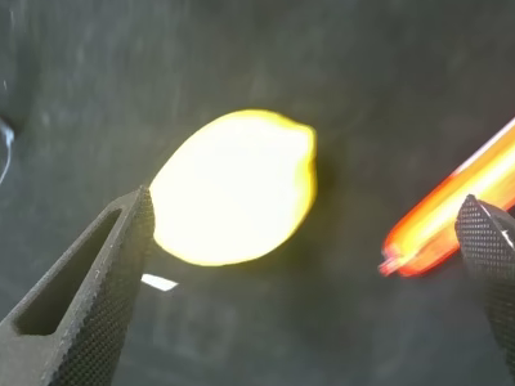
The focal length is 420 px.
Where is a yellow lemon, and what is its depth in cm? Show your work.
Pixel: (234, 182)
Edge pixels: (231, 114), (234, 262)
Span in the image = √((234 - 231)² + (262 - 114)²) = 148 px
Actual span ≈ 6.6 cm
Depth = focal length × actual span / span in the image = 420 × 6.6 / 148 = 18.7 cm
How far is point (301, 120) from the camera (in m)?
0.213
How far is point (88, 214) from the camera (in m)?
0.250
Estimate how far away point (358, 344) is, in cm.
24.5
